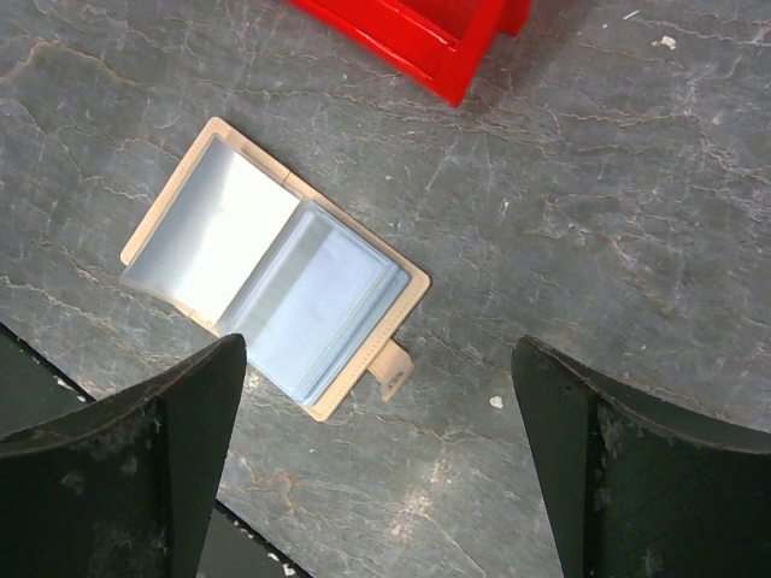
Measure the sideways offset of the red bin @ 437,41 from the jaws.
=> Roughly 0.028 m to the right for the red bin @ 437,41.
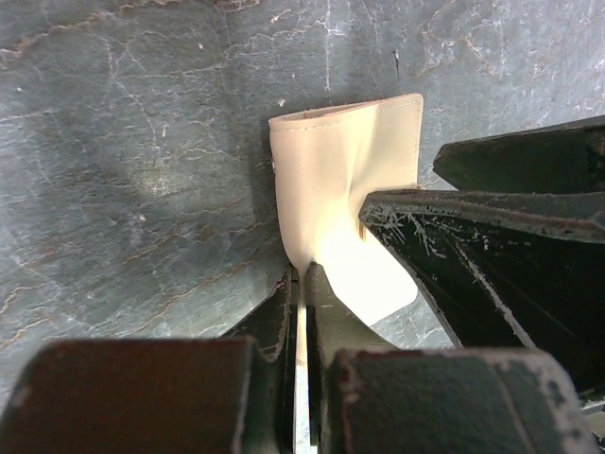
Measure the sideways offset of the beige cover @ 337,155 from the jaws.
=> Roughly 0.012 m to the right for the beige cover @ 337,155.
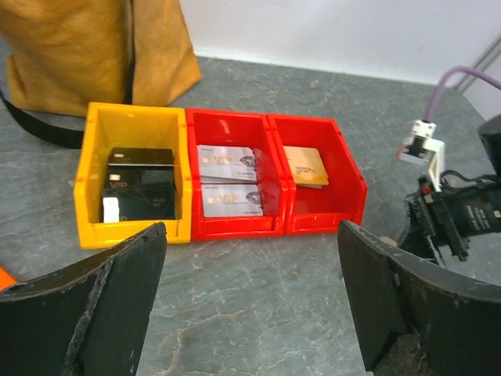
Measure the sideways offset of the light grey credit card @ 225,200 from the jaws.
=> Roughly 0.041 m to the left for the light grey credit card @ 225,200.
